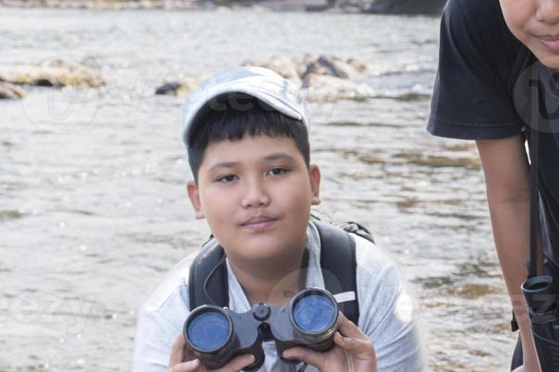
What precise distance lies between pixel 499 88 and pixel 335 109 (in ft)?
41.4

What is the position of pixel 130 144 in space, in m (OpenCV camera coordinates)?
(-1.56, -0.44, 12.68)

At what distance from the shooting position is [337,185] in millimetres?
9950

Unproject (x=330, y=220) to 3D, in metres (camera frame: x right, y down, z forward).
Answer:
(0.13, 0.08, 2.94)

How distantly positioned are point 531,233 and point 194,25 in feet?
102

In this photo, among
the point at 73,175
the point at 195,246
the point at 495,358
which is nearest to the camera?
the point at 495,358

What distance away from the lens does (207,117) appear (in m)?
2.50

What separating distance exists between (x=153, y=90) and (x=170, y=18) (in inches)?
839

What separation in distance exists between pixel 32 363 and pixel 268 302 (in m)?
3.57

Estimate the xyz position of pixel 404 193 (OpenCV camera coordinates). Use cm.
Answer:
(100, 6, 954)

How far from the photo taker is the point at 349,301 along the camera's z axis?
96.0 inches

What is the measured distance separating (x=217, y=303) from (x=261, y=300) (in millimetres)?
101

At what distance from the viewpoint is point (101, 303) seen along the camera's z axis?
6.86 metres

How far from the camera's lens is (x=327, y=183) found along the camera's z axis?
9917 mm

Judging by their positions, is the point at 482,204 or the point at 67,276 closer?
the point at 67,276

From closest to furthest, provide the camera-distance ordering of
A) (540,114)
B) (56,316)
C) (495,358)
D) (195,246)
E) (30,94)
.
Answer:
(540,114), (495,358), (56,316), (195,246), (30,94)

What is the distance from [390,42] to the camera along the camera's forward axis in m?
24.5

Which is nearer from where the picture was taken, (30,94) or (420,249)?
(420,249)

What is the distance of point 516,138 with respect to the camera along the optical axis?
2393mm

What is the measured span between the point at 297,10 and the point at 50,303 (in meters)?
34.9

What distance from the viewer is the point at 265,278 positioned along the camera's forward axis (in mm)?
2503

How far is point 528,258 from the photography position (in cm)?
241
